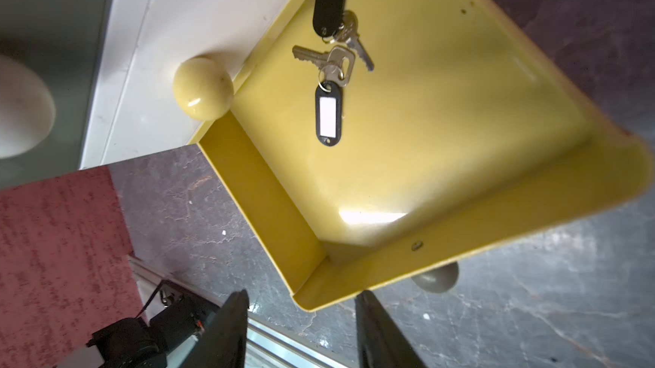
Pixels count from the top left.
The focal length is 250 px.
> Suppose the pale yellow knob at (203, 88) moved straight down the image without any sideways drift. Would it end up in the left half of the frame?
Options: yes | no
yes
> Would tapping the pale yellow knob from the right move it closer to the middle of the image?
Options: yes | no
no
